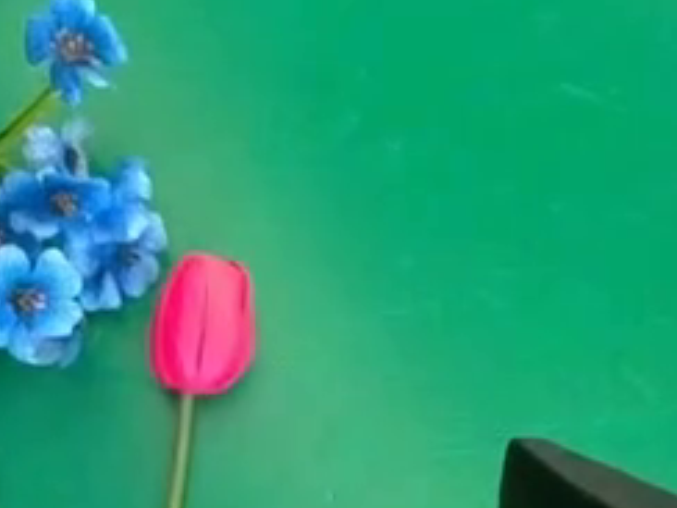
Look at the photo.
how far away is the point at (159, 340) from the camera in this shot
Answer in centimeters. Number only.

29.1

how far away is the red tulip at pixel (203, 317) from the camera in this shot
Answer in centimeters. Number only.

29.1

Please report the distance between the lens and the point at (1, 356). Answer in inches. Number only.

12.0

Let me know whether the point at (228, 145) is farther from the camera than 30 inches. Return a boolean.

False

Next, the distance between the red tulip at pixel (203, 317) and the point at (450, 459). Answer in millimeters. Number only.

94

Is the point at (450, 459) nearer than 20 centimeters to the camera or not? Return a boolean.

False

